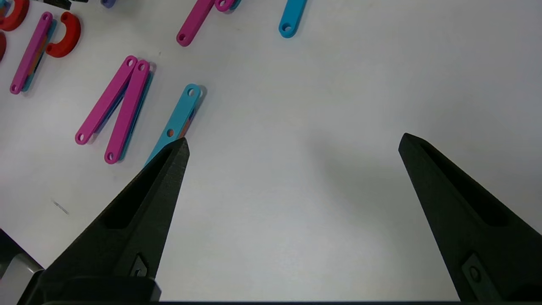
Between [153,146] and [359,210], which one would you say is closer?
[359,210]

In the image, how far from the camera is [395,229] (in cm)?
23.0

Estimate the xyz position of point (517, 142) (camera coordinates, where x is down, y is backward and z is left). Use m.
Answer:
(-0.010, -0.215, -0.193)

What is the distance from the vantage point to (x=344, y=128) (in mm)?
256

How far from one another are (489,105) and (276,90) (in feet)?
0.61

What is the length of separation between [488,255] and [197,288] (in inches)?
10.32

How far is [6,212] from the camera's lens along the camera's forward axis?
1.241 ft

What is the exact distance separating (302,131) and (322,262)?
4.79 inches

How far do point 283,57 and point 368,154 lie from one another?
133 millimetres

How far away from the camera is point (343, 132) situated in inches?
10.09

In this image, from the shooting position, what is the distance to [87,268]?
0.07m

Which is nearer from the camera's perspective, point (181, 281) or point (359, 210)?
point (359, 210)

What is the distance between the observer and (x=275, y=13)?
299 mm

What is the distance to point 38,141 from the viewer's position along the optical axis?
0.38 metres

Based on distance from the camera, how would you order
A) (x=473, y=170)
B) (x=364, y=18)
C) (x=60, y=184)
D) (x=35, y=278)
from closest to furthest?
(x=473, y=170) → (x=364, y=18) → (x=60, y=184) → (x=35, y=278)

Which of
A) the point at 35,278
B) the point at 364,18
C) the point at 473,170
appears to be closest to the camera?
the point at 473,170

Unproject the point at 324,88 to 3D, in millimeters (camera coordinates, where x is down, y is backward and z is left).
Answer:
(-66, -269, -51)

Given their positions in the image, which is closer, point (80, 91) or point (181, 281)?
point (181, 281)

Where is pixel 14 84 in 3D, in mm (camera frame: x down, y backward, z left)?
(-104, -400, 378)

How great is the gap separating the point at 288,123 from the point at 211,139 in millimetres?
85

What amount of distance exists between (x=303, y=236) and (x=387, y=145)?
4.36 inches

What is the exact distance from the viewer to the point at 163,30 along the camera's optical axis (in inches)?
13.49

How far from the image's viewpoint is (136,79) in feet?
1.07
